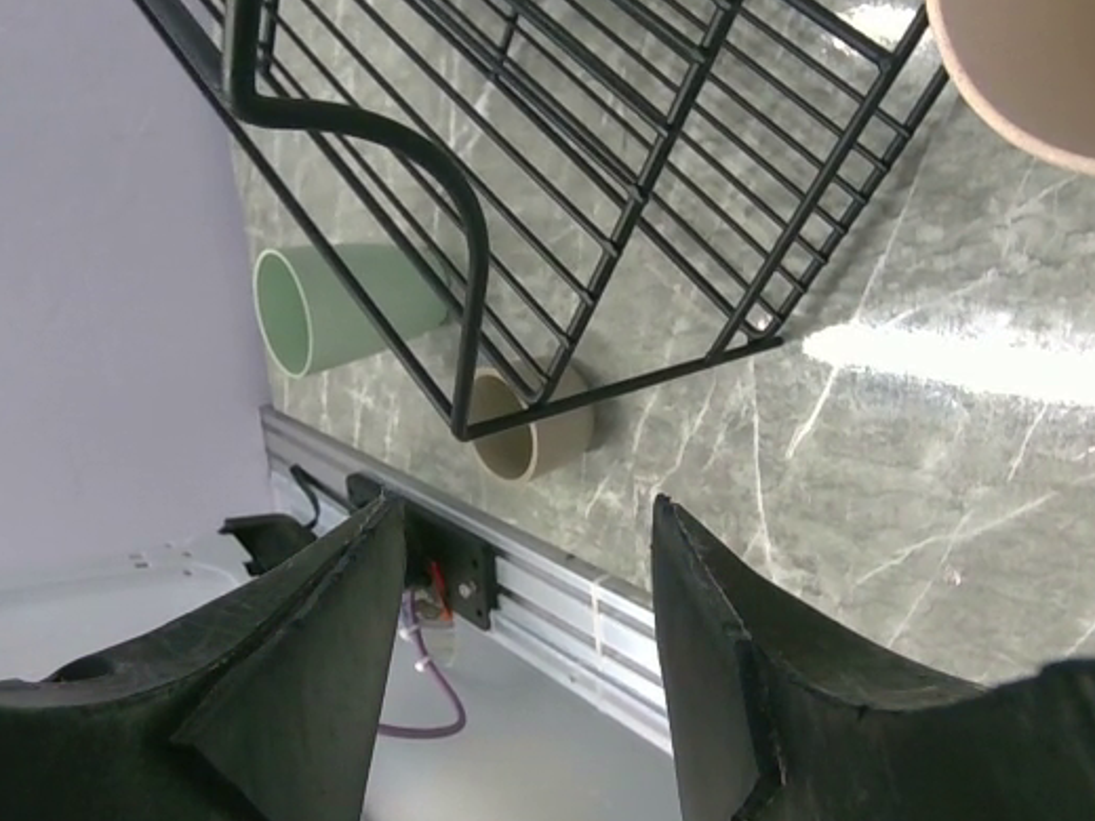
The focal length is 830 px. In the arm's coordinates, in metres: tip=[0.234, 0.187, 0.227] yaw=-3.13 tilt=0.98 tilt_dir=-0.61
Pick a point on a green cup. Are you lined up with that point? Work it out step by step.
Green cup: at (314, 325)
Spot straight below the gripper: (1035, 321)
Error right in the picture ~ -0.330 m
Error up in the picture ~ -0.050 m
Picture right, in the arm's axes = (cos(yaw), sin(yaw)) = (cos(-3.13), sin(-3.13)) = (-1.000, -0.012)
Picture up, in the arm's axes = (-sin(yaw), cos(yaw)) = (0.012, -1.000)
Move = error right * picture right + error up * picture up = -0.330 * (-1.000, -0.012) + (-0.050) * (0.012, -1.000) = (0.329, 0.054) m
Goal = tip + move = (0.234, 0.187) + (0.329, 0.054) = (0.563, 0.241) m
Length of the move = sqrt(0.329**2 + 0.054**2) = 0.333 m
Lined up (within 0.02 m)? 0.333 >= 0.02, so no
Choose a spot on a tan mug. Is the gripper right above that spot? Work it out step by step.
Tan mug: at (1068, 17)
Spot straight below the gripper: (1035, 321)
Error right in the picture ~ 0.022 m
Error up in the picture ~ 0.087 m
Picture right, in the arm's axes = (cos(yaw), sin(yaw)) = (cos(-3.13), sin(-3.13)) = (-1.000, -0.012)
Picture up, in the arm's axes = (-sin(yaw), cos(yaw)) = (0.012, -1.000)
Move = error right * picture right + error up * picture up = 0.022 * (-1.000, -0.012) + 0.087 * (0.012, -1.000) = (-0.021, -0.087) m
Goal = tip + move = (0.234, 0.187) + (-0.021, -0.087) = (0.213, 0.100) m
Length of the move = sqrt((-0.021)**2 + (-0.087)**2) = 0.089 m
Lined up (within 0.02 m)? 0.089 >= 0.02, so no
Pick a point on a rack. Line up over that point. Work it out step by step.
Rack: at (698, 87)
Spot straight below the gripper: (1035, 321)
Error right in the picture ~ -0.034 m
Error up in the picture ~ 0.072 m
Picture right, in the arm's axes = (cos(yaw), sin(yaw)) = (cos(-3.13), sin(-3.13)) = (-1.000, -0.012)
Picture up, in the arm's axes = (-sin(yaw), cos(yaw)) = (0.012, -1.000)
Move = error right * picture right + error up * picture up = -0.034 * (-1.000, -0.012) + 0.072 * (0.012, -1.000) = (0.035, -0.072) m
Goal = tip + move = (0.234, 0.187) + (0.035, -0.072) = (0.269, 0.115) m
Length of the move = sqrt(0.035**2 + (-0.072)**2) = 0.080 m
Lined up before moving (within 0.02 m)? 0.080 >= 0.02, so no
